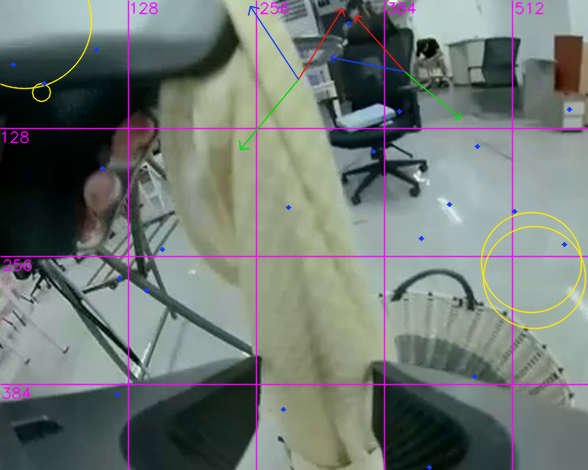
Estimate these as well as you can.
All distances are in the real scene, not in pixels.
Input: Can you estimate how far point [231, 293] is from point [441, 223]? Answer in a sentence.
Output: It comes to 1.17 meters.
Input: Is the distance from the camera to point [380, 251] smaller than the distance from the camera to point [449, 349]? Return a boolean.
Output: false
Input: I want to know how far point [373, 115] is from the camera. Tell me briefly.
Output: Around 1.37 meters.
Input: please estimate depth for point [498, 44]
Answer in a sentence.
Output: It's about 1.74 meters away.
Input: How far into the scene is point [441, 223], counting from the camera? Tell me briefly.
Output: Close to 1.12 meters.
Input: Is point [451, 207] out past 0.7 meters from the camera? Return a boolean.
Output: true
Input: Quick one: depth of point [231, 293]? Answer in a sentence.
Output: It's roughly 1.27 meters from the lens.
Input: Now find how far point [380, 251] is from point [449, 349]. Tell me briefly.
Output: About 0.75 meters apart.
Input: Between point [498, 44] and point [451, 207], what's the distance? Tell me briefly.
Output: About 2.45 meters, straight-line.
